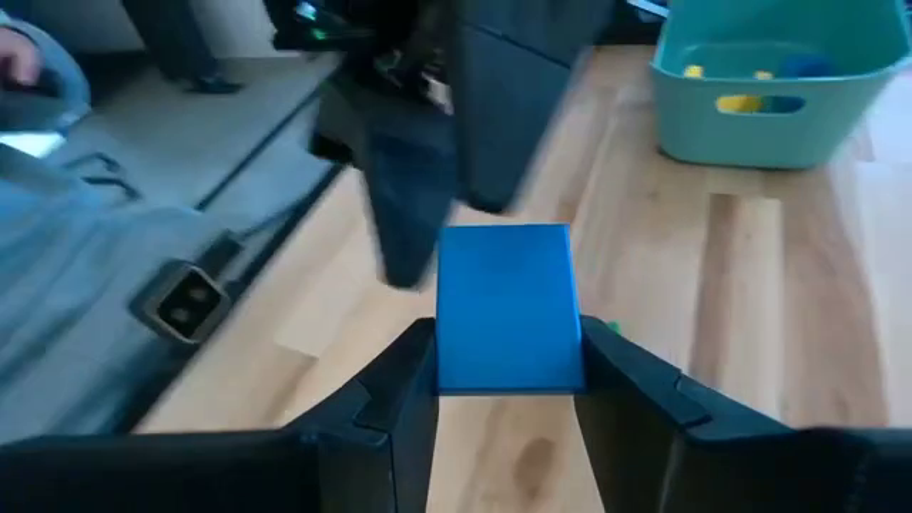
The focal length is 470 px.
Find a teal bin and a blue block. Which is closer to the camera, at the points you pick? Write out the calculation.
Teal bin: at (736, 37), depth ~ 42.8 cm
Blue block: at (508, 305), depth ~ 10.0 cm
Depths: 10.0 < 42.8
Closer to the camera: blue block
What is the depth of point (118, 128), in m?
2.657
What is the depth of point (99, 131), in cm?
267.8
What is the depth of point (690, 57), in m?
0.433
